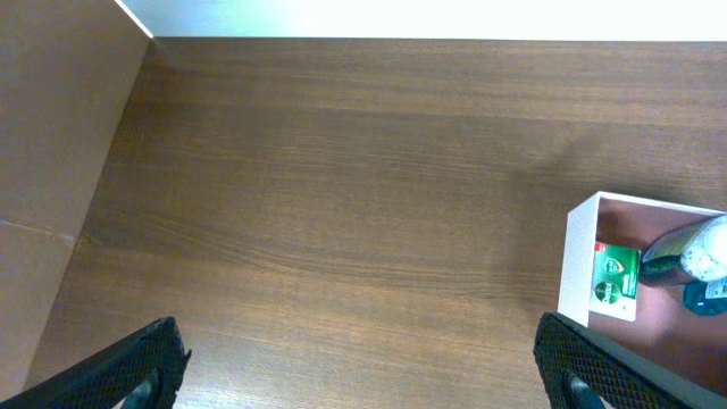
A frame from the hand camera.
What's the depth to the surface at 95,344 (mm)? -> 553 millimeters.
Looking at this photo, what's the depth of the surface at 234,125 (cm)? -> 63.8 centimeters.
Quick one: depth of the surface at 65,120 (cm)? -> 57.6 centimeters.
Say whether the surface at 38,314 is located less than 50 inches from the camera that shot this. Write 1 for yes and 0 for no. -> 1
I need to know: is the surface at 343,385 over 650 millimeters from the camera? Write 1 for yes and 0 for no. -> 0
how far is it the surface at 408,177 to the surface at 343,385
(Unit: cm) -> 30.5 centimeters.
